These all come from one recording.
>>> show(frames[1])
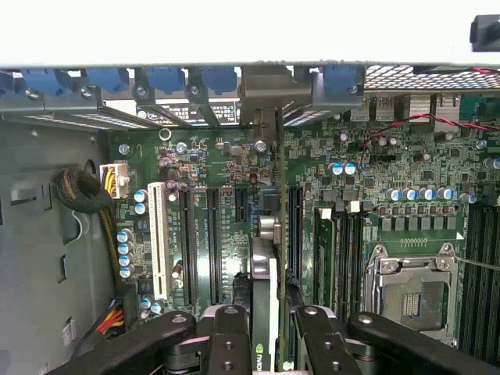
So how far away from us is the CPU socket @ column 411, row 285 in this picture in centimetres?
Approximately 24.7 centimeters.
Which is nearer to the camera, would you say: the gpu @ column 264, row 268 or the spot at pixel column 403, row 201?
The gpu @ column 264, row 268.
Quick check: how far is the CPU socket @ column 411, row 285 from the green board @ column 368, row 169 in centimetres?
Approximately 10.2 centimeters.
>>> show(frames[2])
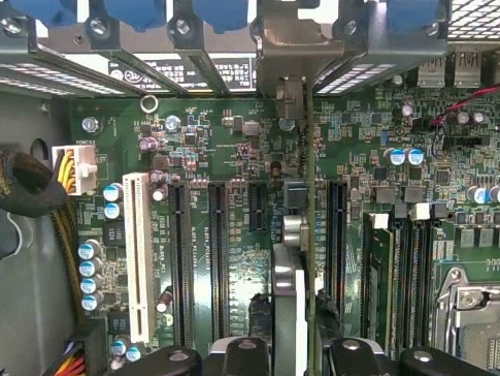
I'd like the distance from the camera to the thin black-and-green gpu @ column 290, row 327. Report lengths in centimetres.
Approximately 13.9 centimeters.
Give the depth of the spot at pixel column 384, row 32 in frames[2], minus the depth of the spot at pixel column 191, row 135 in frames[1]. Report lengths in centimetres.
-12.8 centimeters.
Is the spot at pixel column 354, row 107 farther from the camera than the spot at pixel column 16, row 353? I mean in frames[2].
Yes.
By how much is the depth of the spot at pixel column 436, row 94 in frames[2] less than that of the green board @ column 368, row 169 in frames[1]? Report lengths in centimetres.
3.5 centimeters.
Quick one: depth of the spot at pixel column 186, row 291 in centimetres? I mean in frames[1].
Approximately 23.8 centimeters.
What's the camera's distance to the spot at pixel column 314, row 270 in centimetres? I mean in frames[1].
Approximately 24.1 centimeters.
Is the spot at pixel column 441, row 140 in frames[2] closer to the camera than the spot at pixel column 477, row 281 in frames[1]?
Yes.
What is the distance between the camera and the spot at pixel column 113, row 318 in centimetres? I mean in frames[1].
Approximately 20.5 centimeters.
